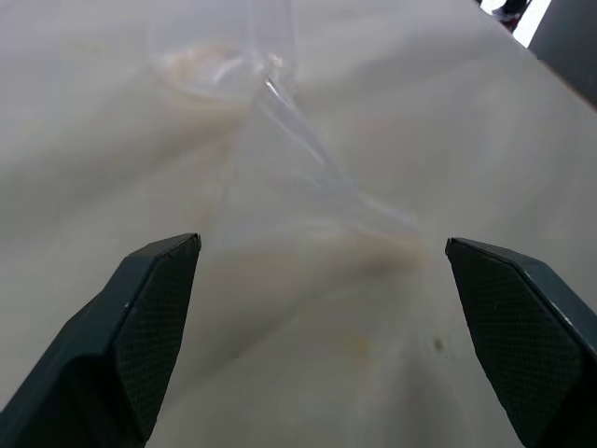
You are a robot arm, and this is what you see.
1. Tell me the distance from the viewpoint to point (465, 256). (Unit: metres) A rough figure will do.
0.09 m.
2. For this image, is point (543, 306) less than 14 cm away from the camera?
Yes.
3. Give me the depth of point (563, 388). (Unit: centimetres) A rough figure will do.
6 cm.
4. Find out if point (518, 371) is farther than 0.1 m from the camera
No.
